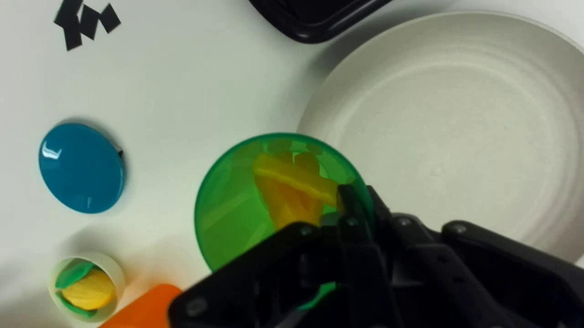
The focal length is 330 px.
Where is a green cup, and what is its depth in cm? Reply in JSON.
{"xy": [223, 214], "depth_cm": 18.3}
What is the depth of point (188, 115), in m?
0.322
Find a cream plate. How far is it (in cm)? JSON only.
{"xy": [438, 113], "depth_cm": 28.4}
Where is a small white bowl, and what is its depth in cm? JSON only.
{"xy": [114, 274], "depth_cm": 36.0}
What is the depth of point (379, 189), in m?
0.309
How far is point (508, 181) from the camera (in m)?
0.290
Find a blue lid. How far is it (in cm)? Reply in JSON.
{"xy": [81, 168], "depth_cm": 34.8}
